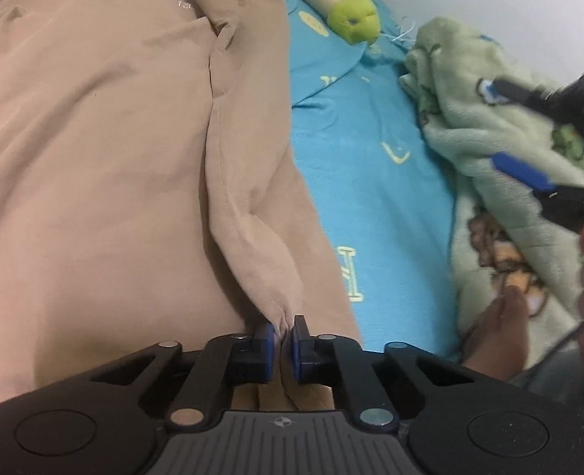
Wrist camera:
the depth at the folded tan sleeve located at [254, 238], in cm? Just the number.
16.5
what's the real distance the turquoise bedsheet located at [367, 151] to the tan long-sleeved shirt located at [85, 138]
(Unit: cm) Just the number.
26.7
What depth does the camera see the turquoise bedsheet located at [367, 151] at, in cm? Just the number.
32.9
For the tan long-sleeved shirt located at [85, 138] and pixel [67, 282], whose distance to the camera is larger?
tan long-sleeved shirt located at [85, 138]
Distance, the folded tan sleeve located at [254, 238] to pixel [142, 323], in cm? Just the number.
7.1
